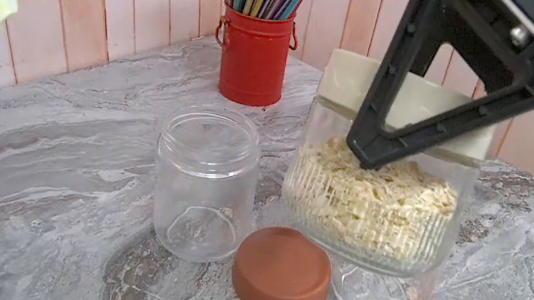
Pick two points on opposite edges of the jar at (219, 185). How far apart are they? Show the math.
True size ~ 7.5 cm
Endpoints: (156, 181), (255, 188)
Apparent size = sqrt((255 - 156)**2 + (188 - 181)**2) = 99 px
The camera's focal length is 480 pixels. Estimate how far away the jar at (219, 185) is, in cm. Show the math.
Distance = focal length * true size / apparent size = 480 * 7.5 / 99 = 36.4 cm
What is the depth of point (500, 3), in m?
0.149
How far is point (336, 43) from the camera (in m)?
0.812
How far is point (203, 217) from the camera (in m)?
0.370
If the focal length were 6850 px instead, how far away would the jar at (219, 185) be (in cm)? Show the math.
Distance = focal length * true size / apparent size = 6850 * 7.5 / 99 = 518.9 cm
